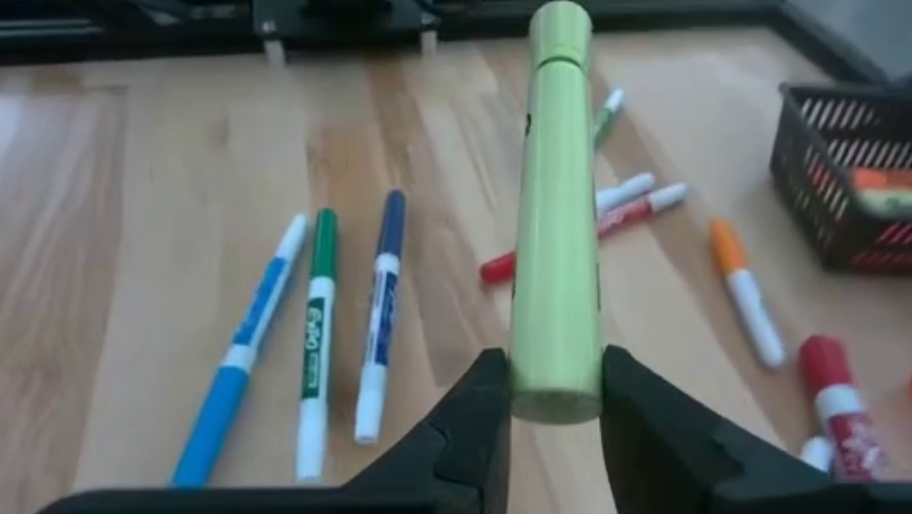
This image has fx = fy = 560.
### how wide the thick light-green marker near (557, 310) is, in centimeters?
Around 1.6 centimeters

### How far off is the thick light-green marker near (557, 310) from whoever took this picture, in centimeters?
Around 10.1 centimeters

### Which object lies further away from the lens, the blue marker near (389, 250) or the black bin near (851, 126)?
The black bin

